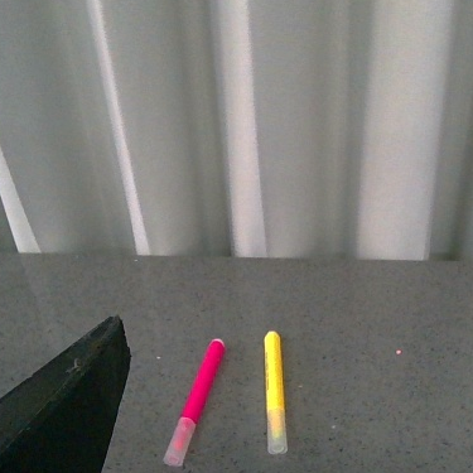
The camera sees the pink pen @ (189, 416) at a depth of 426 millimeters.
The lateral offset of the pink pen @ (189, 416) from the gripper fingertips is 89 millimeters left.
